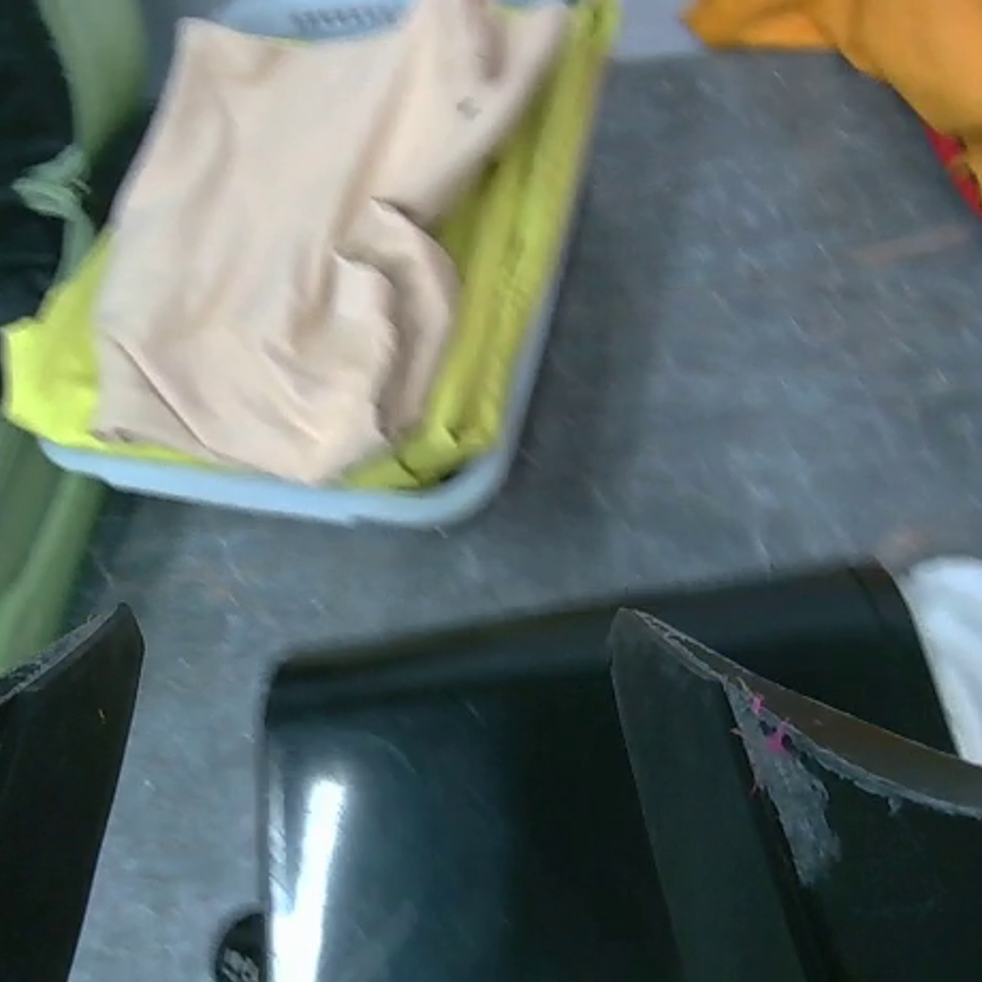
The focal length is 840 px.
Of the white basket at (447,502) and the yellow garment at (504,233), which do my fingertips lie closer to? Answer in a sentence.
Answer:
I'd say the white basket.
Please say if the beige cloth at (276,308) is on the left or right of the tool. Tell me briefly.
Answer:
Going by the photo, left.
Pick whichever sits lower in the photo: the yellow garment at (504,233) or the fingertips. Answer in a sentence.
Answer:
In the photo, the fingertips appear lower than the yellow garment at (504,233).
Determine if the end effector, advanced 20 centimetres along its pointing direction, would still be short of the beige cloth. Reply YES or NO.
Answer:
YES
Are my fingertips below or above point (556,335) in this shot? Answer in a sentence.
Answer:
In the shot, the fingertips are below point (556,335).
